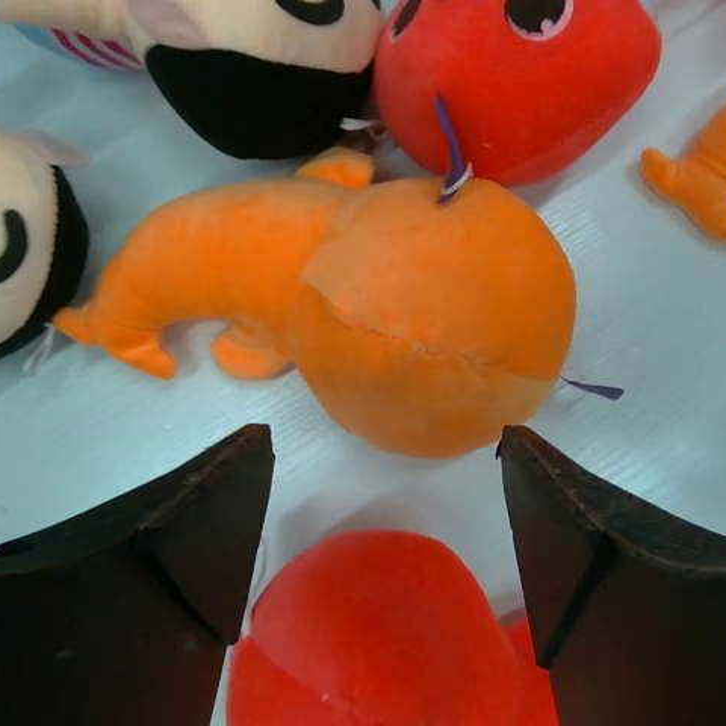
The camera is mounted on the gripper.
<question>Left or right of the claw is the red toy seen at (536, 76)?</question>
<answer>Looks like right.</answer>
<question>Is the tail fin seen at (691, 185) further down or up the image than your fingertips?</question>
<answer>In the image, the tail fin seen at (691, 185) appears further up.</answer>
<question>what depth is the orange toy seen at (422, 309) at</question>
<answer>Close to 0.208 m.</answer>
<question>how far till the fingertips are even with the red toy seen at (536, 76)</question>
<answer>0.132 m.</answer>
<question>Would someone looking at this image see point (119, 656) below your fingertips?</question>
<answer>Yes.</answer>
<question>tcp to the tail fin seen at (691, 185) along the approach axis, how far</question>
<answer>0.171 m in the pointing direction.</answer>
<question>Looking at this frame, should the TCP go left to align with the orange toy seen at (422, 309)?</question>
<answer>No.</answer>
